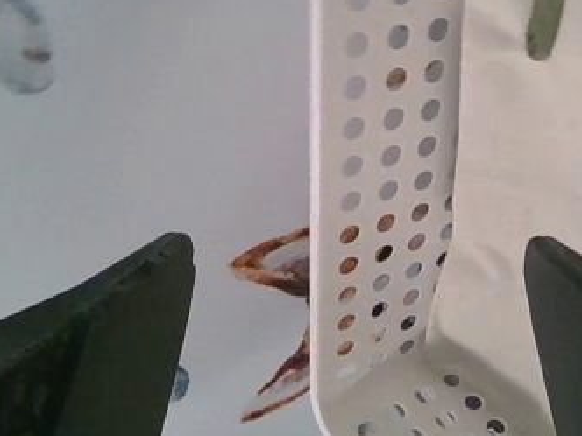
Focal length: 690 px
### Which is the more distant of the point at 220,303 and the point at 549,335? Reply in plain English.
I think the point at 220,303.

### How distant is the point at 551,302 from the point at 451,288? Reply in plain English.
Approximately 6.3 inches.

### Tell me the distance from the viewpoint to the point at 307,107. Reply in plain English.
Around 10.1 inches.

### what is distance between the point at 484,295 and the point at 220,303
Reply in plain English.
Close to 4.5 inches.

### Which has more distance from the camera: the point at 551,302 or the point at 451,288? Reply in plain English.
The point at 451,288 is the farther one.

